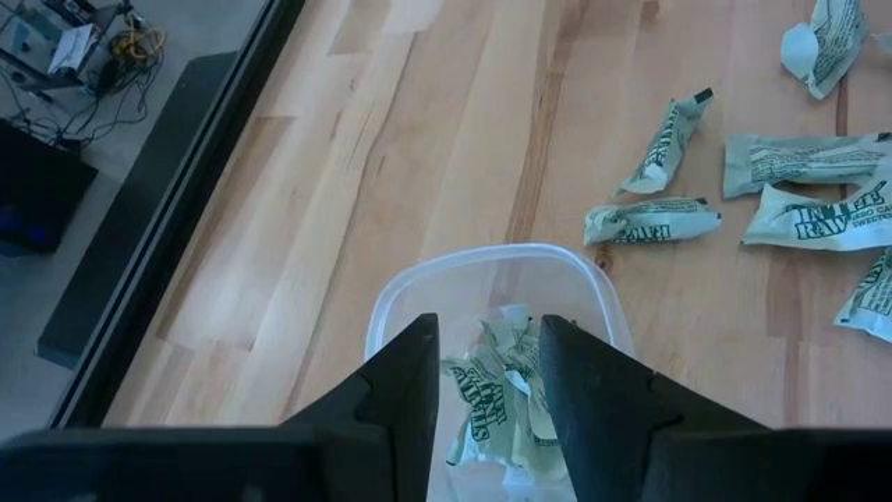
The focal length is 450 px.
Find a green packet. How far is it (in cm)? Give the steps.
Position in the image: (661, 221)
Edges: (649, 201), (653, 241)
Span in the image = sqrt((653 - 649)^2 + (241 - 201)^2) = 40 px
True span: about 1.7 cm
Distance = focal length * true span / span in the image = 450 * 1.7 / 40 = 19.1 cm
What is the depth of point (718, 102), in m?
0.205
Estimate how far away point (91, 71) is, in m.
2.403
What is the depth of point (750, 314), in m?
0.169
